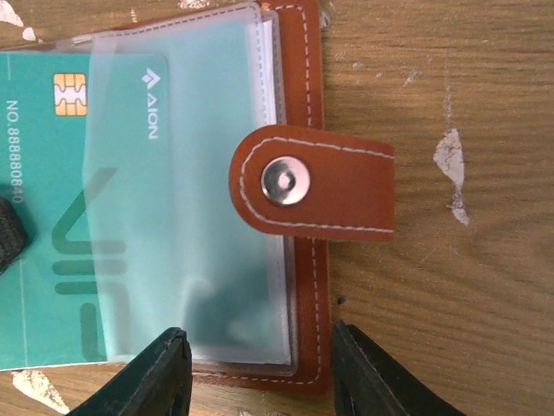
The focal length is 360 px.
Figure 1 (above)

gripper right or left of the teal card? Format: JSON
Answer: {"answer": "right"}
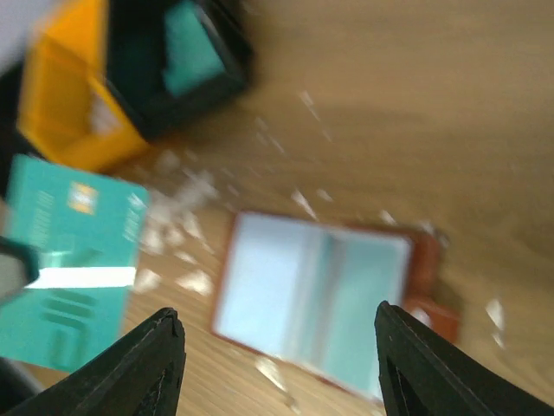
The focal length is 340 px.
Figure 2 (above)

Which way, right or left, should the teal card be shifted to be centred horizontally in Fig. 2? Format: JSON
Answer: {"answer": "right"}
